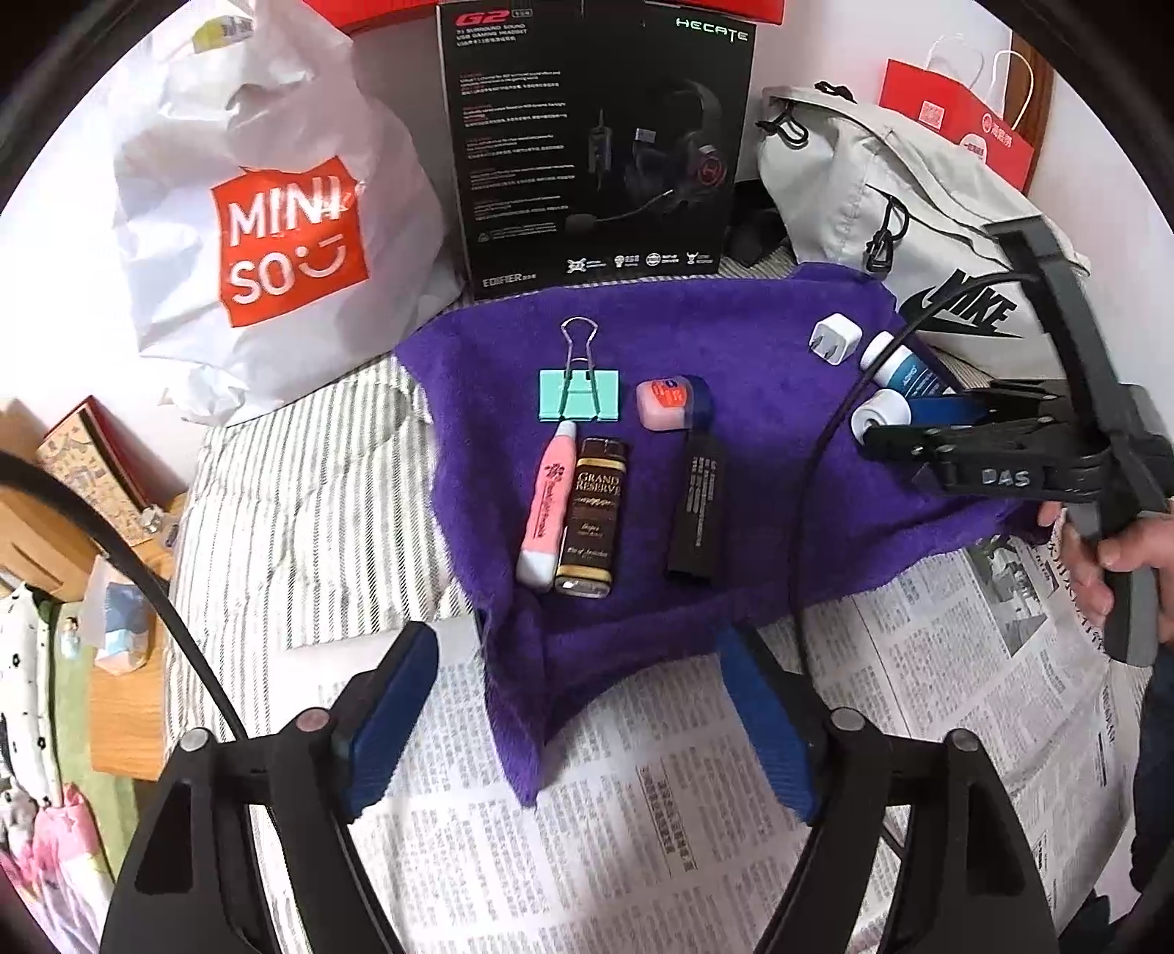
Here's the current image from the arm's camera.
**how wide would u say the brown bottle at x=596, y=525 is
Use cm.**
Somewhere near 2.3 cm.

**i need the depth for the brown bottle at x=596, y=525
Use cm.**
It's 19.1 cm away.

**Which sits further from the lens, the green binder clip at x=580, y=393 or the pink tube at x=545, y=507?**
The green binder clip, it's more distant.

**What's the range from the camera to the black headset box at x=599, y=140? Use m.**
About 0.224 m.

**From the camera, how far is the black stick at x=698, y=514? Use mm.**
I'd say 192 mm.

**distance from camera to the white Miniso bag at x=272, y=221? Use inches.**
I'd say 5.8 in.

